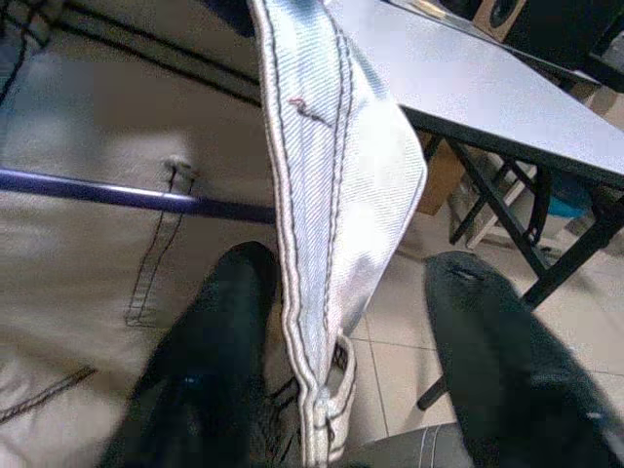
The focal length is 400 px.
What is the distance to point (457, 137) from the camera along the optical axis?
18.24 inches

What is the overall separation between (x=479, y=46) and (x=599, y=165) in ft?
1.47

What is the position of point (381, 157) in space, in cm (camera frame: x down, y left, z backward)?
(-2.3, -1.9, -11.7)

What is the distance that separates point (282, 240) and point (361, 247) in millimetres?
41

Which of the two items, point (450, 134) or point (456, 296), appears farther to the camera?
point (450, 134)

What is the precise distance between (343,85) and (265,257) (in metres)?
0.05

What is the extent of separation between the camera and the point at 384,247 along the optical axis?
0.13 meters

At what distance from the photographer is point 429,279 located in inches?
4.23

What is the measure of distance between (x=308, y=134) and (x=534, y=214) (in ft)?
2.85

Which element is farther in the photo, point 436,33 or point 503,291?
point 436,33

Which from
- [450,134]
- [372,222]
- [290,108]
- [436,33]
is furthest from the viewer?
[436,33]

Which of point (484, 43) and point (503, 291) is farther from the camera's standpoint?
point (484, 43)

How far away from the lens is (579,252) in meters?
0.73

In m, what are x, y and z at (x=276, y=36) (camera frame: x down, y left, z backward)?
(-0.037, 0.007, -0.073)

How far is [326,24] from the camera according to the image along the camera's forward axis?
0.277 feet

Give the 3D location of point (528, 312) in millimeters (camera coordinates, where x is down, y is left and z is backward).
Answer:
(14, -39, -73)

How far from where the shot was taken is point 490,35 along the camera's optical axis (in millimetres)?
958

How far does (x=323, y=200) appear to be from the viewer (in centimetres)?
9.1

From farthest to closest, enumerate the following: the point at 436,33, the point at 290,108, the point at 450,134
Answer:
the point at 436,33 > the point at 450,134 > the point at 290,108

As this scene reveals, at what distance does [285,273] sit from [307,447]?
0.04 metres

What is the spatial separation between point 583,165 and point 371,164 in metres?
0.52

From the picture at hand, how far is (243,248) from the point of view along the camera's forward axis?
4.18 inches

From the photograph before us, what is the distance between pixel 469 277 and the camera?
0.296 feet
